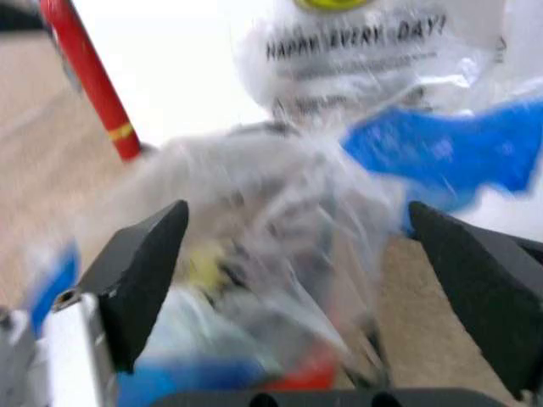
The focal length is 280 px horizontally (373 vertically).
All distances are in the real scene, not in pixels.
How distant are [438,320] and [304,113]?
32.2 centimetres

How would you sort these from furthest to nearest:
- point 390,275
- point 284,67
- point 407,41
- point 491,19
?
1. point 390,275
2. point 284,67
3. point 407,41
4. point 491,19

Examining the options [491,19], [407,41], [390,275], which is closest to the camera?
[491,19]

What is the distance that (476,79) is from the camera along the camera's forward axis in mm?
314

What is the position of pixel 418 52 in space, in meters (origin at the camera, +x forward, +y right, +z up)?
(0.327, 0.179, 0.137)

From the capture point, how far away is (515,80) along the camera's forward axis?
11.86 inches

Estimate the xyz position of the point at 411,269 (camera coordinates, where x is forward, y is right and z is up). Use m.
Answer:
(0.488, 0.255, -0.087)

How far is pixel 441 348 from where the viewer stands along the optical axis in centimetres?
40.8

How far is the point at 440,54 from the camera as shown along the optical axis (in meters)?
0.319

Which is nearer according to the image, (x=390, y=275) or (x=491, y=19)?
(x=491, y=19)

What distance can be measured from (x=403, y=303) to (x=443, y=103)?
252 mm

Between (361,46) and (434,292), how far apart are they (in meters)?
0.323

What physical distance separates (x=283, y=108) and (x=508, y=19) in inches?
10.25

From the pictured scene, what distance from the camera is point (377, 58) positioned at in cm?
34.6

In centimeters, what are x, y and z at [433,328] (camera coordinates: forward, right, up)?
(42.6, 25.7, -14.5)

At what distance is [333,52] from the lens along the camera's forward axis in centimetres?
36.1

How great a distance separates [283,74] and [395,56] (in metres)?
0.145

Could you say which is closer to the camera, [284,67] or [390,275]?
[284,67]

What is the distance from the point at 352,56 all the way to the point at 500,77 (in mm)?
164

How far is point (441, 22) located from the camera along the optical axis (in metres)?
0.306

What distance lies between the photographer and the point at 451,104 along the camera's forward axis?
1.094 feet

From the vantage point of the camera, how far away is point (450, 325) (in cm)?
42.1

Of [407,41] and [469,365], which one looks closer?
[407,41]
